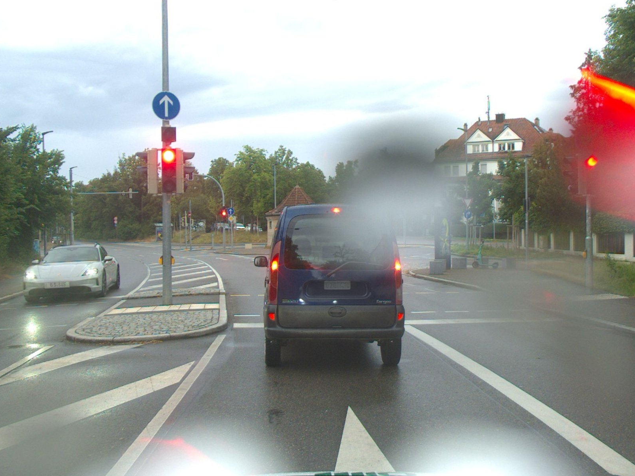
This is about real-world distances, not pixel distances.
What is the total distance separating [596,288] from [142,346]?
11.3m

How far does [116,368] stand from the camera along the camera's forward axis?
7561mm

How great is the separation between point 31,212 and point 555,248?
3453cm

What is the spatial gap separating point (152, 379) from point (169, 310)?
6.00 metres

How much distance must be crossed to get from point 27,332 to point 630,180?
49.2ft

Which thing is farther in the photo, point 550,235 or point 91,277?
point 550,235

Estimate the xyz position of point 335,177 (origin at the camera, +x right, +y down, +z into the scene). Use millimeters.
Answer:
(2232, -7191, 79292)

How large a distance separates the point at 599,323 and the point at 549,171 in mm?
36420

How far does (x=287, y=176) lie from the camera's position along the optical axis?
79416 mm

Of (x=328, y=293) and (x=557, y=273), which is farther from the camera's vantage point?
(x=557, y=273)

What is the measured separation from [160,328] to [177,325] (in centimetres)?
32

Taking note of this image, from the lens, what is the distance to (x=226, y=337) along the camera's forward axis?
950 cm

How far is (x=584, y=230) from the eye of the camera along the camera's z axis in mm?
40155

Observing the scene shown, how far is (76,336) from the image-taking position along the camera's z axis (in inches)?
379

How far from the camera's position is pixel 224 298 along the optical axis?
14.9 meters

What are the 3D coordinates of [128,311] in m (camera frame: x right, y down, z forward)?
(-3.80, 1.42, 13.02)

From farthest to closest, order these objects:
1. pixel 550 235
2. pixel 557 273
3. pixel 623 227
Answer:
pixel 550 235 → pixel 623 227 → pixel 557 273

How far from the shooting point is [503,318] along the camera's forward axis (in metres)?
11.6

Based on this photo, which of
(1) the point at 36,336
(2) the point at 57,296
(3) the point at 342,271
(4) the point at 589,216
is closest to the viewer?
(3) the point at 342,271

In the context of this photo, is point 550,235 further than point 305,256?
Yes

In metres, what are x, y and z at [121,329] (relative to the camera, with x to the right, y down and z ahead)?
(-2.99, 1.34, 9.87)

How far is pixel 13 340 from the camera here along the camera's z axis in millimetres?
9781

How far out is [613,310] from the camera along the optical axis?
11.8m
